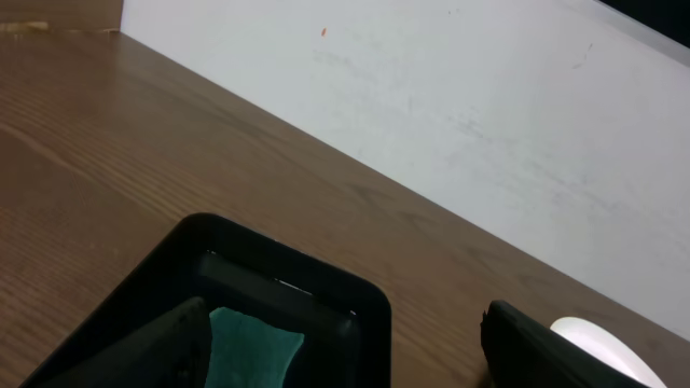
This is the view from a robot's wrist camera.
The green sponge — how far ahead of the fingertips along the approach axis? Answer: To be level with the green sponge, the gripper must still advance 91 mm.
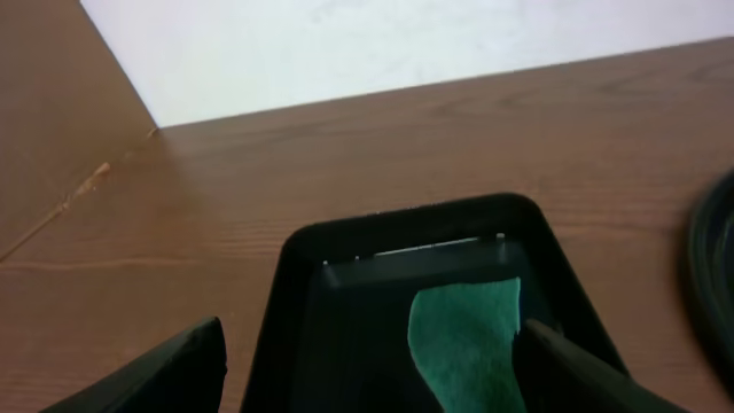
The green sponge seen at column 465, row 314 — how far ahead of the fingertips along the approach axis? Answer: To be level with the green sponge, the gripper must still advance 94 mm.
